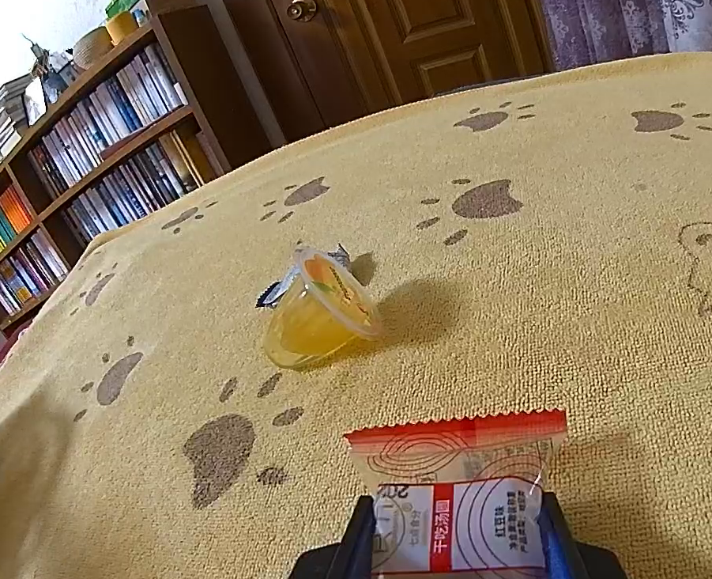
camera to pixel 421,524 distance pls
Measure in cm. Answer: 9.8
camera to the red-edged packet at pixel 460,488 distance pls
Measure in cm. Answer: 10.2
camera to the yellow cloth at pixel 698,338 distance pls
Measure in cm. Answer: 12.9
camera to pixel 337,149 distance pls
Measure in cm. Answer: 43.8
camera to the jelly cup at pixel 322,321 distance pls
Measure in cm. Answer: 18.6
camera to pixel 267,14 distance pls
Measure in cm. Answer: 119.2
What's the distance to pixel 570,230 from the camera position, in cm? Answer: 20.3
